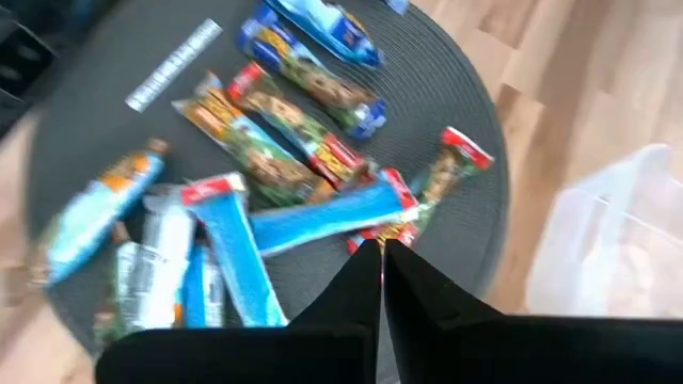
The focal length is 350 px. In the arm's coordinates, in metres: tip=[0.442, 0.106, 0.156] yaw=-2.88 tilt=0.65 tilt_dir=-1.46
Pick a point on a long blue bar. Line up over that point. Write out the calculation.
Long blue bar: at (319, 218)
Spot straight below the gripper: (335, 276)
Gap right in the picture ≈ -0.013 m
Gap up in the picture ≈ 0.039 m
Picture right, in the arm's axes = (cos(yaw), sin(yaw)) = (cos(-2.88), sin(-2.88)) = (-0.966, -0.259)
Picture up, in the arm's axes = (-sin(yaw), cos(yaw)) = (0.259, -0.966)
Move = gap right * picture right + gap up * picture up = -0.013 * (-0.966, -0.259) + 0.039 * (0.259, -0.966) = (0.023, -0.034) m
Target = tip + move = (0.442, 0.106) + (0.023, -0.034) = (0.465, 0.072) m
Length of the move = sqrt(0.023^2 + (-0.034)^2) = 0.041 m
Lined up to begin with (within 0.02 m)? 0.041 >= 0.02, so no
